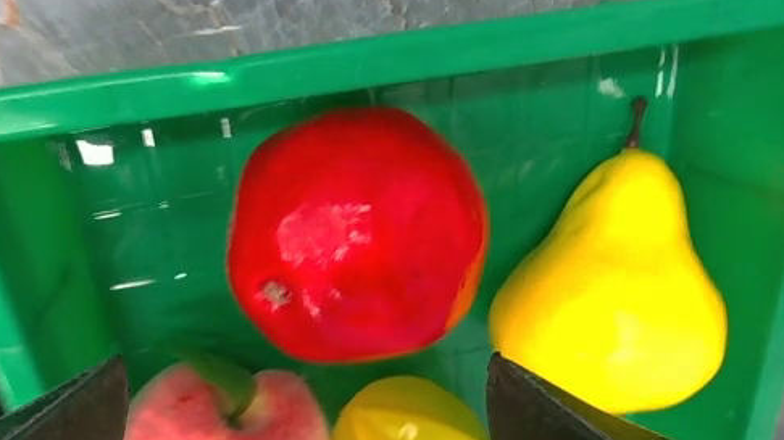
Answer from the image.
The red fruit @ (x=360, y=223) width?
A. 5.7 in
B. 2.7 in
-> B
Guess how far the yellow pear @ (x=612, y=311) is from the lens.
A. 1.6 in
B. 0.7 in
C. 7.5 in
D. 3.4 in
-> C
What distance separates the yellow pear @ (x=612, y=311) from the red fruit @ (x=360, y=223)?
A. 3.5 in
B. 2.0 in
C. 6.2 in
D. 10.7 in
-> A
